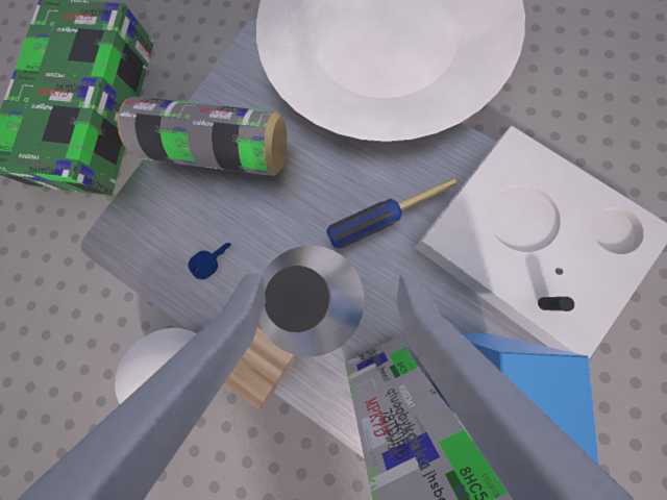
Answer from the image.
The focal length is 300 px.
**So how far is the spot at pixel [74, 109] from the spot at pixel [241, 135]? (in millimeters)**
around 158 mm

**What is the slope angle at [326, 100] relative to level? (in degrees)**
around 17 degrees

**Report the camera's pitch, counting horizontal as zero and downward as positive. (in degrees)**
around 80 degrees

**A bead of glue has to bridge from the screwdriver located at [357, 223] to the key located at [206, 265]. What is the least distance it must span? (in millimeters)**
around 89 mm

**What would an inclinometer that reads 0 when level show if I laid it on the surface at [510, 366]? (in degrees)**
around 0 degrees

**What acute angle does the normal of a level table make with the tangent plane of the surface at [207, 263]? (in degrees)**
around 90 degrees

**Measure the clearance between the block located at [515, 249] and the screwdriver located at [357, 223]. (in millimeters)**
around 5 mm

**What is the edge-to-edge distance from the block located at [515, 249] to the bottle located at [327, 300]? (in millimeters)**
around 61 mm

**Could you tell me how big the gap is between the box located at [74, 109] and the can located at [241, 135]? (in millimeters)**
around 30 mm

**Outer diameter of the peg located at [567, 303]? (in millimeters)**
around 10 mm

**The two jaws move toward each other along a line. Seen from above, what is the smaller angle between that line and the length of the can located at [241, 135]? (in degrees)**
around 9 degrees

